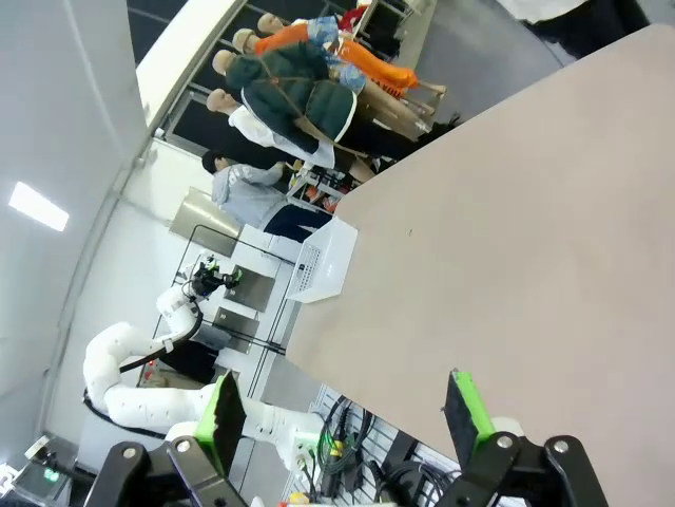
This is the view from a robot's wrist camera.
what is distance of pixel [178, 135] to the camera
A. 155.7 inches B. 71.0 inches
A
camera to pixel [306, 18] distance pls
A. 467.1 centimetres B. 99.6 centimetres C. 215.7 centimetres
A
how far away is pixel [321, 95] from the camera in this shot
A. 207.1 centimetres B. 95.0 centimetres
A
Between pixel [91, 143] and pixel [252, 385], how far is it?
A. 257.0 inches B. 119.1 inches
B
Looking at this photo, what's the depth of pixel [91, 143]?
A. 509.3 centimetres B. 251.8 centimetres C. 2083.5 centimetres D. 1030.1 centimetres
B
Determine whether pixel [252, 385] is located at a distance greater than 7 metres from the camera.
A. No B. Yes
A
